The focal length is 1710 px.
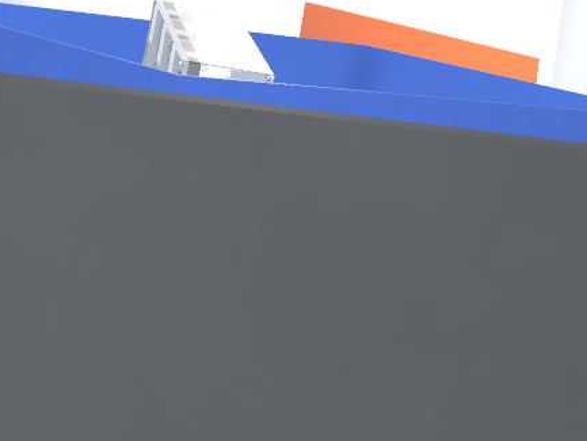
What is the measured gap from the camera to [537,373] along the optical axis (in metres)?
0.654

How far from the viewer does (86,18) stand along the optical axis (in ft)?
4.907

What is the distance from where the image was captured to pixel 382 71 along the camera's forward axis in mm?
1737

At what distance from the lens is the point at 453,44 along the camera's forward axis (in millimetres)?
2373

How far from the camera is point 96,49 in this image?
151.2cm

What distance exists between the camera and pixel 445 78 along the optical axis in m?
1.680

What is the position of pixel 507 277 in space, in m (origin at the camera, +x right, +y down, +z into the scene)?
(0.080, 0.021, 0.638)

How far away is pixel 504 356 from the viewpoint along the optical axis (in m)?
0.645

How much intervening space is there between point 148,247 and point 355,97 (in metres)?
0.619

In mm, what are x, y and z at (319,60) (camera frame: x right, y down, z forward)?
(26, -159, 1709)

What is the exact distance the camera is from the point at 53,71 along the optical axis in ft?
3.763

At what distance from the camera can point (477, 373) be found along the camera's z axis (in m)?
0.641

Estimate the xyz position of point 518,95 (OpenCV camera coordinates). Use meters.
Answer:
(0.212, -0.118, 1.616)
